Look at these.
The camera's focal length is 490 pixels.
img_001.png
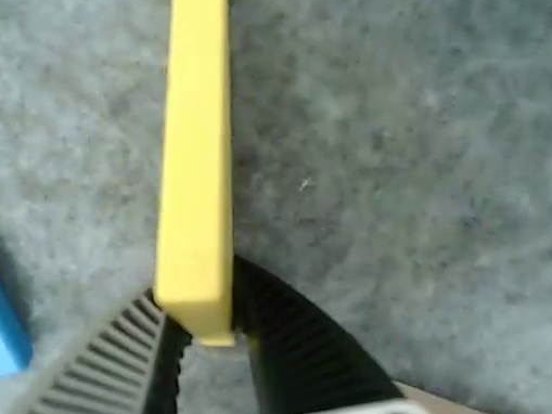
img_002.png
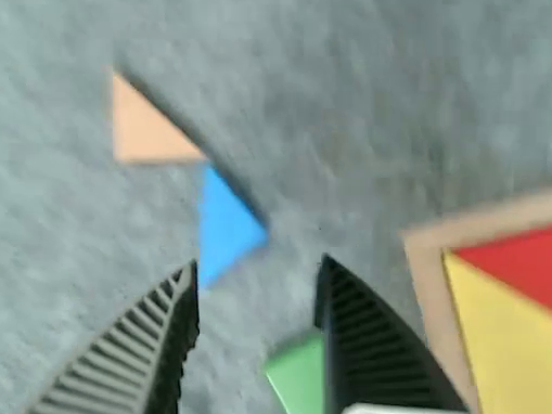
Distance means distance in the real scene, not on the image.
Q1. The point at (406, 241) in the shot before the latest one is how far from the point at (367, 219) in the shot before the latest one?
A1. Estimated: 13mm.

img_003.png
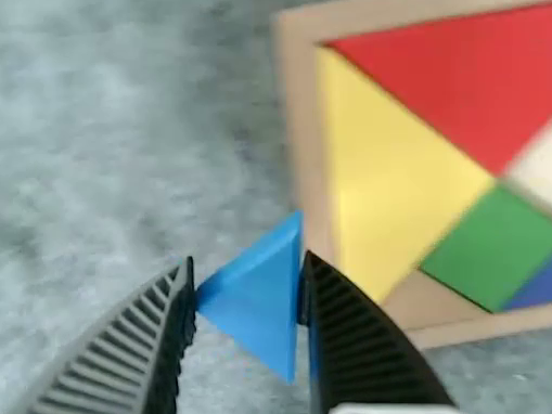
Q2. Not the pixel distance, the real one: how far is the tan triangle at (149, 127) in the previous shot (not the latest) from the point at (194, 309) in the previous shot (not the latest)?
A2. 87mm or so.

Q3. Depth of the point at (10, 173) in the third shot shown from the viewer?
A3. Roughly 155mm from the viewpoint.

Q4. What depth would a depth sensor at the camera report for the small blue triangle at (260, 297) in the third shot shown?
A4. It's roughly 121mm from the lens.

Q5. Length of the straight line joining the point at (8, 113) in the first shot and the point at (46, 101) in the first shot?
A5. Approximately 11mm.

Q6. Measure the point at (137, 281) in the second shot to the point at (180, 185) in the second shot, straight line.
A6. 41mm or so.

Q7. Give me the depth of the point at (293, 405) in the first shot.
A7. It's roughly 82mm from the lens.

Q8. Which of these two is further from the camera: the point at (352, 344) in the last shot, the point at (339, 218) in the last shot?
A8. The point at (339, 218) in the last shot, I'd say.

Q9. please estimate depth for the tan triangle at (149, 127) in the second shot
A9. Roughly 182mm from the viewpoint.

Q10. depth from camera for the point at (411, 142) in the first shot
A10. It's 132mm away.

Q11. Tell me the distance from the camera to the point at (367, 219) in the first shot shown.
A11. It's 139mm away.

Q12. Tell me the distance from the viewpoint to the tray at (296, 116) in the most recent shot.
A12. Looks like 134mm.

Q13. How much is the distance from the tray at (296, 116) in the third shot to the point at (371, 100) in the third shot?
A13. I'd say 20mm.

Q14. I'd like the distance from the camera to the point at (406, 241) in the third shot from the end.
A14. It's roughly 142mm from the lens.

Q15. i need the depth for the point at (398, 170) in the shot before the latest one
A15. The point at (398, 170) in the shot before the latest one sits about 179mm away.

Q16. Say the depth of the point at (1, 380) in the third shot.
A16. Approximately 193mm.

